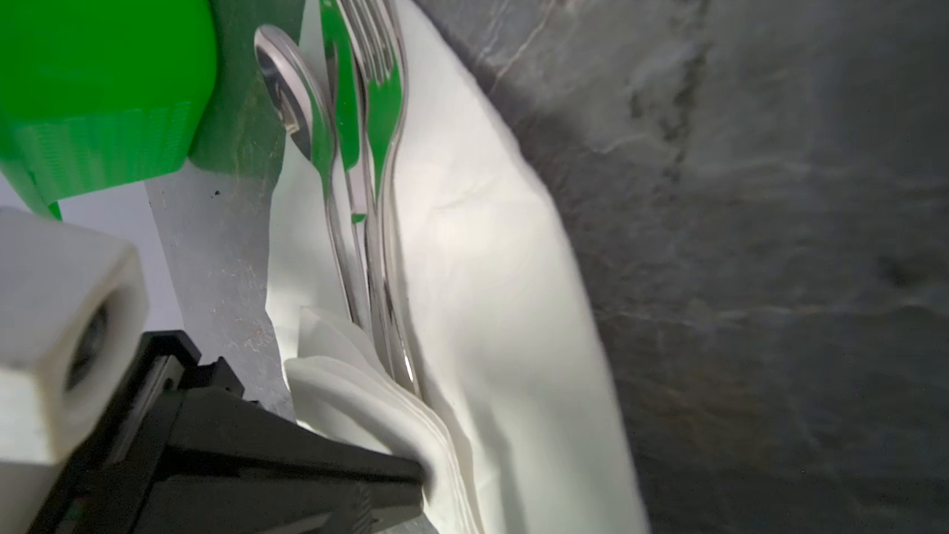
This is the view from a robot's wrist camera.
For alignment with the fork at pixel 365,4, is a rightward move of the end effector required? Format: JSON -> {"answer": false}
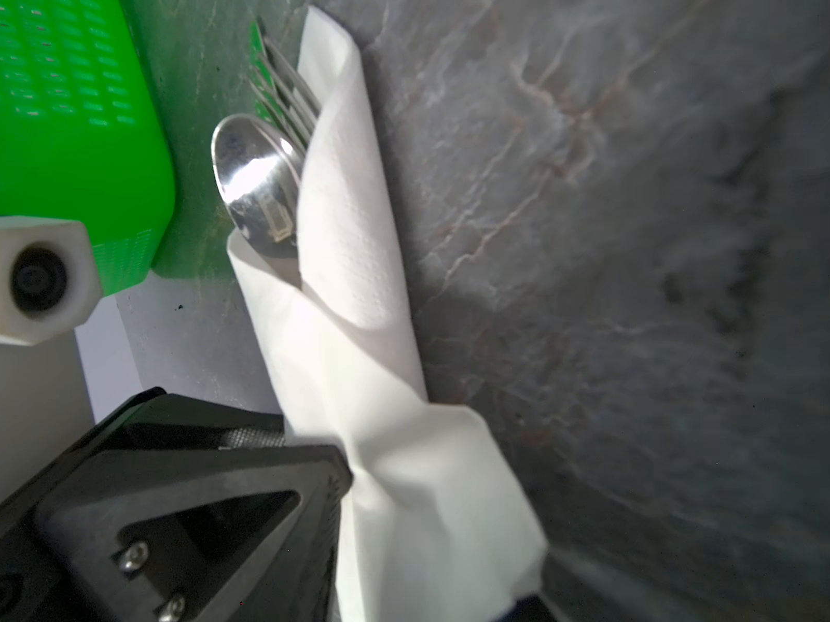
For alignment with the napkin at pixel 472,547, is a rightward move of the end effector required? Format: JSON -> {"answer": true}
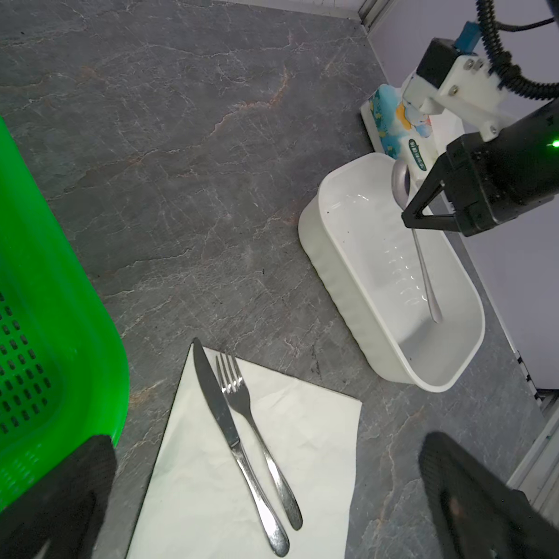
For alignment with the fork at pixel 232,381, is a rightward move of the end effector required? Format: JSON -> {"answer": false}
